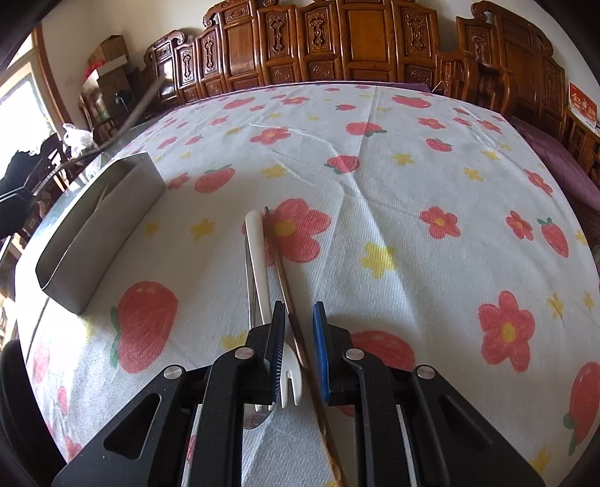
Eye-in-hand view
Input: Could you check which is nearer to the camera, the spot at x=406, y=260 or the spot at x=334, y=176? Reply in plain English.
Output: In the depth comparison of the spot at x=406, y=260 and the spot at x=334, y=176, the closer one is the spot at x=406, y=260.
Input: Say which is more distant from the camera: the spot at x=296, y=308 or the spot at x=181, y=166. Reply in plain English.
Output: Depth comparison of the spot at x=296, y=308 and the spot at x=181, y=166: the farther is the spot at x=181, y=166.
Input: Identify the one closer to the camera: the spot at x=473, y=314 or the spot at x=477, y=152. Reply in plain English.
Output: Measured from the camera, the closer of the spot at x=473, y=314 and the spot at x=477, y=152 is the spot at x=473, y=314.
